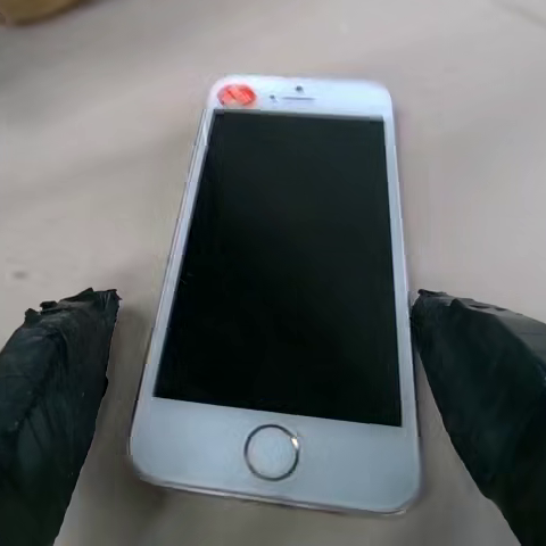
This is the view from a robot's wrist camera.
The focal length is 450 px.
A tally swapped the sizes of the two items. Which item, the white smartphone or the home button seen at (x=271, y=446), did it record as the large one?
the home button
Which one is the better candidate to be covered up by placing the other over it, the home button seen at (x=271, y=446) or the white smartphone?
the home button
